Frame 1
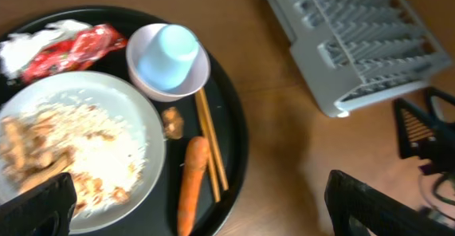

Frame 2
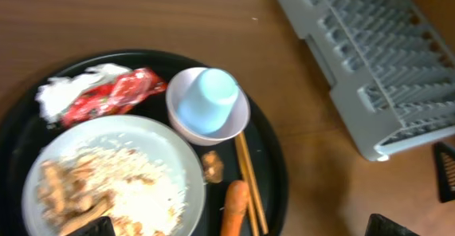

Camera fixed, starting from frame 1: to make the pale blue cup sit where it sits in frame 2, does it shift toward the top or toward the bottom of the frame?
Toward the bottom.
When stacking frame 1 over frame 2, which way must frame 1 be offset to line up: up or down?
Down.
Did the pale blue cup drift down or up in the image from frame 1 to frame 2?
Down.
